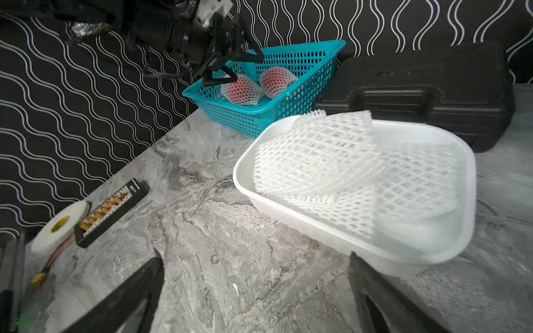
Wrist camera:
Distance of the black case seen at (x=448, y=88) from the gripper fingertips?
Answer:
About 12.5 in.
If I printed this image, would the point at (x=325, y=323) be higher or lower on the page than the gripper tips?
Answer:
Lower.
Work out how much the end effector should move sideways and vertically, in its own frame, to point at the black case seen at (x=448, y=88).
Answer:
9.6 in right, 2.4 in up.
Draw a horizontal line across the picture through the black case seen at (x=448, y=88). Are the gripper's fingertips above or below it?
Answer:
Below.
